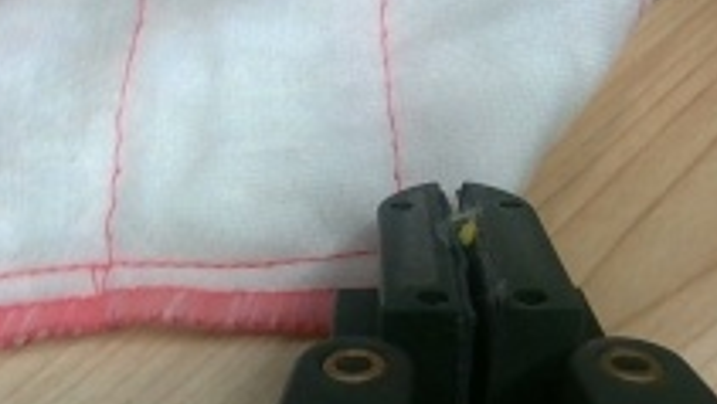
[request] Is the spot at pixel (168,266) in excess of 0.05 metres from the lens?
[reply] yes
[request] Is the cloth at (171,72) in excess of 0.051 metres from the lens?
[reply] yes
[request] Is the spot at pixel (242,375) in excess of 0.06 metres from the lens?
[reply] yes
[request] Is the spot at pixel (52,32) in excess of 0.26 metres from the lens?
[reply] no
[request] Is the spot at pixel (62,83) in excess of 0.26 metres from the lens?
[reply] no
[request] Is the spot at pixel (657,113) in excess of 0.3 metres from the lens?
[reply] no
